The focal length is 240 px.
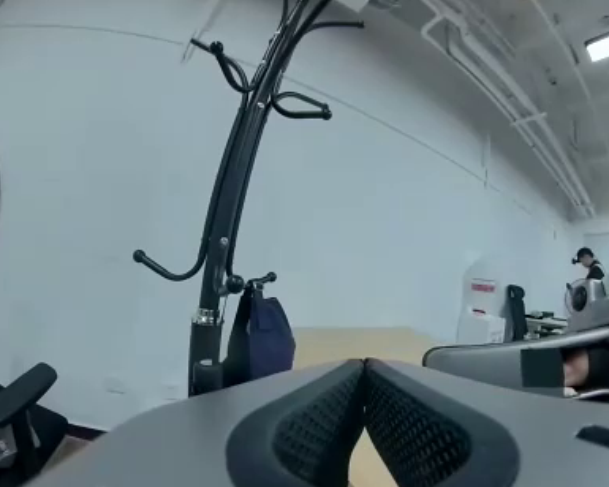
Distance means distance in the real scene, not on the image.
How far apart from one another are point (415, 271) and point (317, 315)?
30.95 inches

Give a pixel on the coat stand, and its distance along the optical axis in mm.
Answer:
(230, 182), 409 mm

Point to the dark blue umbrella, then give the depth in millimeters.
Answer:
(264,334), 437 millimeters

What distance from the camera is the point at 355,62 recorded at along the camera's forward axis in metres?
1.523

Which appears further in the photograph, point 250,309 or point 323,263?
point 323,263

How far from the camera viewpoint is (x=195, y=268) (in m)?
0.399

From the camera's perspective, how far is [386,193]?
5.076 feet

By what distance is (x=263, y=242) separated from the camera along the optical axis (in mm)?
1287

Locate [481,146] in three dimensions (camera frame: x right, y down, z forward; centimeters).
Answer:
(178.4, -104.5, 194.6)

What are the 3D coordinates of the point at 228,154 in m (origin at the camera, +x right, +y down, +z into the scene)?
(-0.137, -0.155, 0.417)

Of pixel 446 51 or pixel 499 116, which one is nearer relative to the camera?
pixel 446 51

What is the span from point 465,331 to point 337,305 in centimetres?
120.2

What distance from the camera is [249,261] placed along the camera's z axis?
4.136ft

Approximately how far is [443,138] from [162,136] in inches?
81.20

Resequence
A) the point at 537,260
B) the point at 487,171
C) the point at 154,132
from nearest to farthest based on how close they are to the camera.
the point at 154,132
the point at 487,171
the point at 537,260

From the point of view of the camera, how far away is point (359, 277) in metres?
1.448

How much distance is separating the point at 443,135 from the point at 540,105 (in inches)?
68.89

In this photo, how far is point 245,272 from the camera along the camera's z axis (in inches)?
49.31

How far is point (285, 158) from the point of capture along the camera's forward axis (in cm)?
134.8
